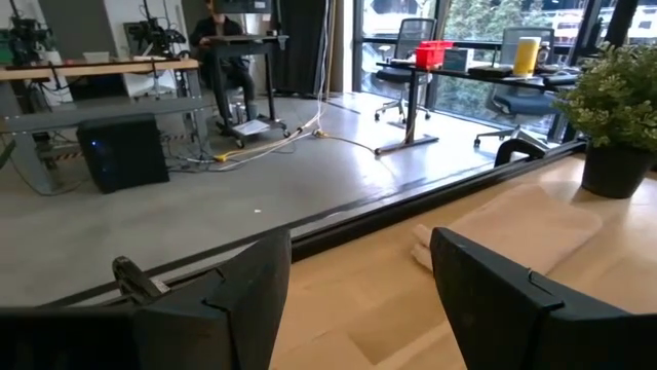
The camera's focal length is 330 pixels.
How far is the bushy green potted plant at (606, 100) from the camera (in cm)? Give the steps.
Real size ~ 21.6 cm
Edges: (606, 44), (606, 195)
Size in the image = 195 - 44 = 151 px
Distance from the camera = focal length * real size / size in the image = 330 * 21.6 / 151 = 47.2 cm
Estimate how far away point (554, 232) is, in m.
0.401
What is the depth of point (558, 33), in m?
2.879
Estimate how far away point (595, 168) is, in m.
0.491
